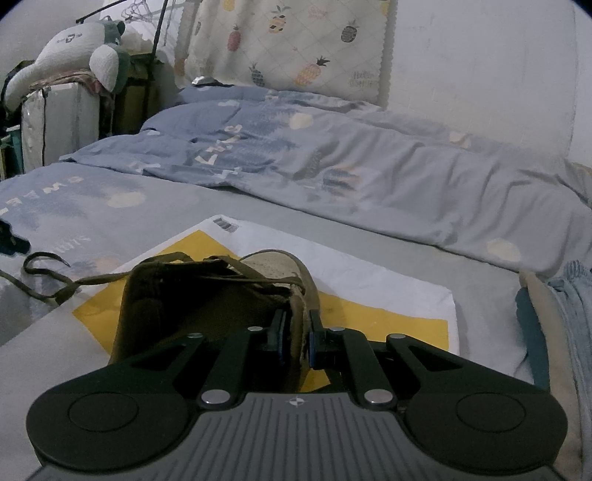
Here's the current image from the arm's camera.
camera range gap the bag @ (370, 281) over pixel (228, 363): 25.0 centimeters
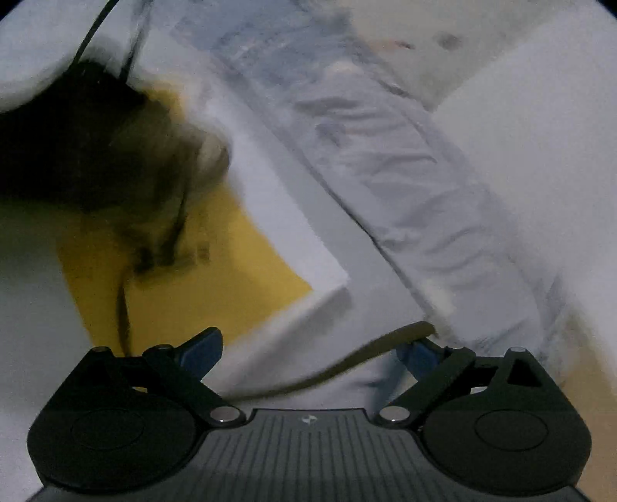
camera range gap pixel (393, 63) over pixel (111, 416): 92.2 centimeters
